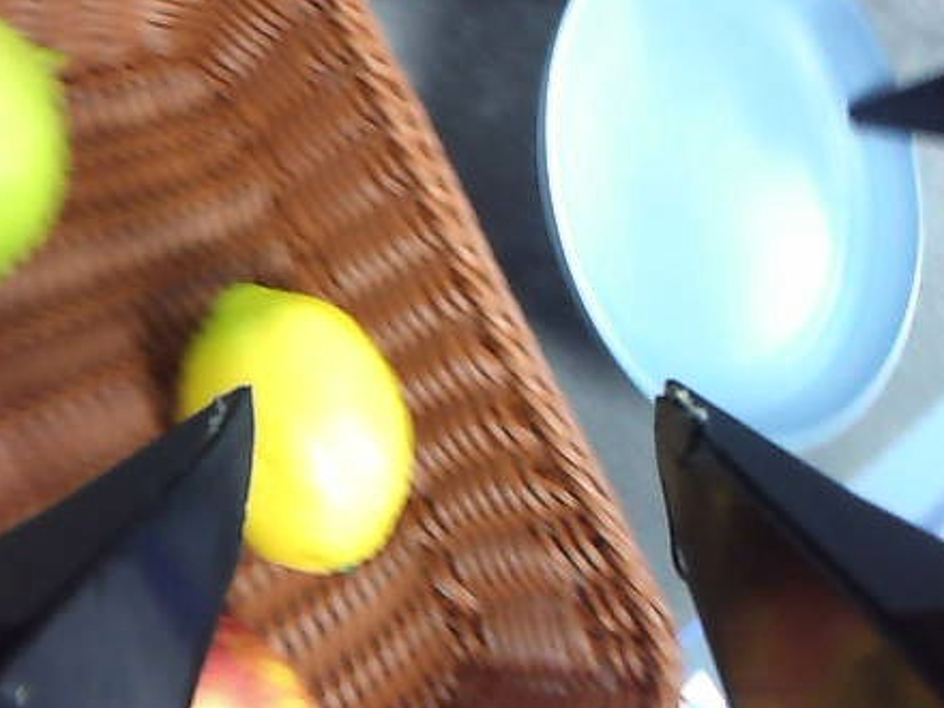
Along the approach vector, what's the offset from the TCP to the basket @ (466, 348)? 14.9 centimetres
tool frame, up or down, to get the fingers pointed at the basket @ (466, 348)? down
